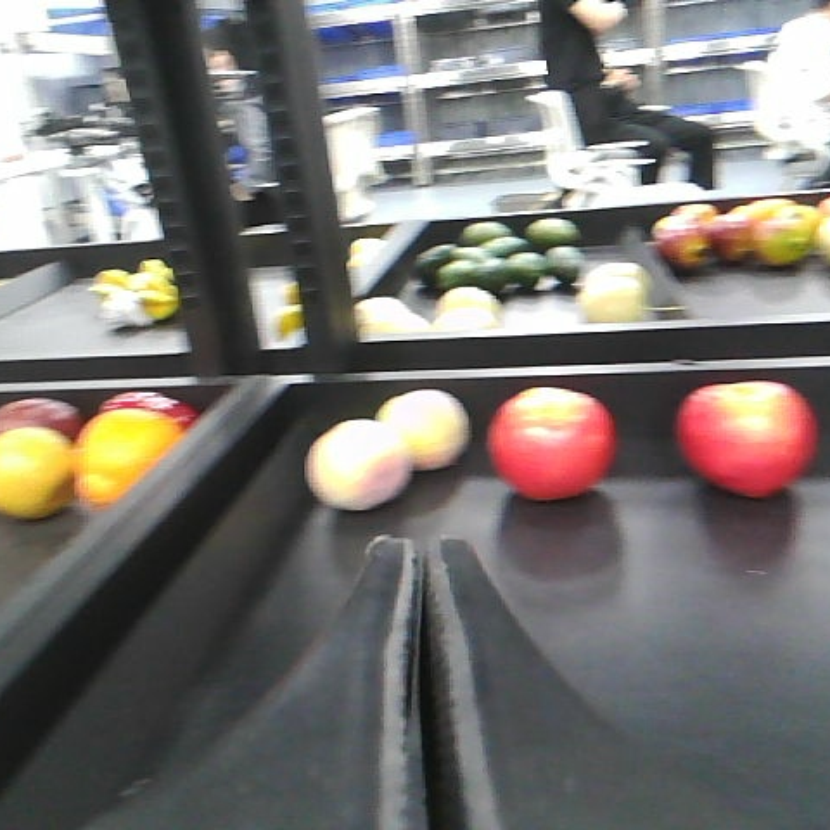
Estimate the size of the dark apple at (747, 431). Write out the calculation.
True span ~ 9.1 cm
Edges: (747, 381), (747, 495)
Apparent span = 495 - 381 = 114 px
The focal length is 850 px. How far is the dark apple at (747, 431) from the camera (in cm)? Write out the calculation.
Depth = focal length * true span / apparent span = 850 * 9.1 / 114 = 67.9 cm
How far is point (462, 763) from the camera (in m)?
0.068
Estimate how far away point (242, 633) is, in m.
0.584
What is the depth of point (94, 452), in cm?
74.1
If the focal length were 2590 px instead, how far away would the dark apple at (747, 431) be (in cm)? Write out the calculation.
Depth = focal length * true span / apparent span = 2590 * 9.1 / 114 = 206.7 cm
